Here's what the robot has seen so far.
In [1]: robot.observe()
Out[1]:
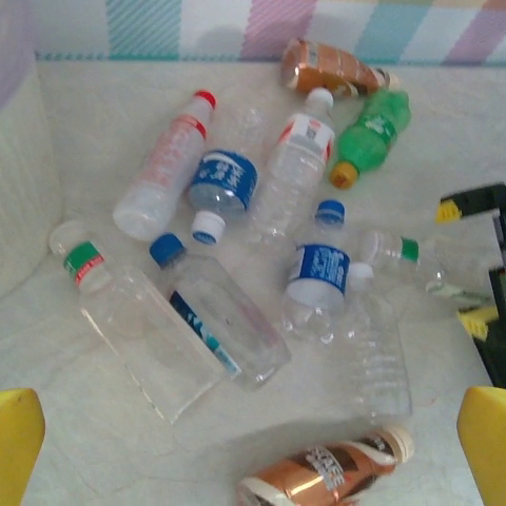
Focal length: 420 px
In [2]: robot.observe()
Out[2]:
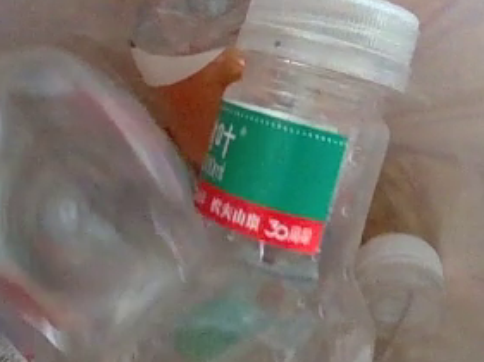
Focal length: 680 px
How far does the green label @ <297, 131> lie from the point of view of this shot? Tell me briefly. 147 millimeters, roughly.
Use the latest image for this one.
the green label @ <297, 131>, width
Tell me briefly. About 30 millimeters across.
